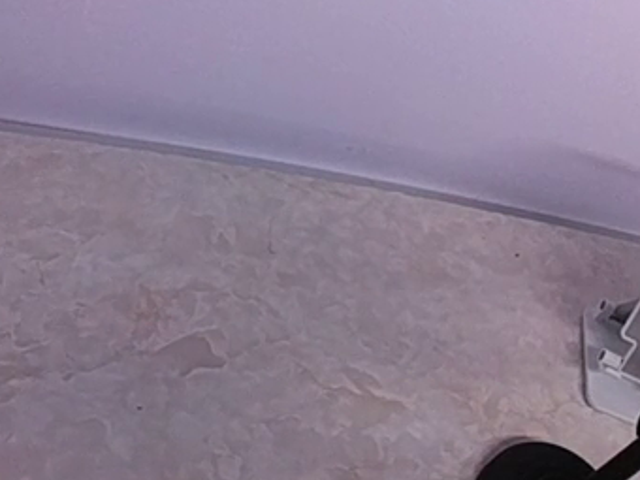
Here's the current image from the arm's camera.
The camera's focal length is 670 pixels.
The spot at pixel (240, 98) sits 0.546 meters from the camera.
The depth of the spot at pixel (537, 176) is 0.637 meters.
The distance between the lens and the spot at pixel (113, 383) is 0.373 meters.
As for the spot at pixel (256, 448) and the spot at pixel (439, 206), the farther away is the spot at pixel (439, 206).
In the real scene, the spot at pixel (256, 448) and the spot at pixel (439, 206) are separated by 0.305 meters, point to point.
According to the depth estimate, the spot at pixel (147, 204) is 0.485 meters from the camera.
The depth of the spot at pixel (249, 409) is 0.390 meters.
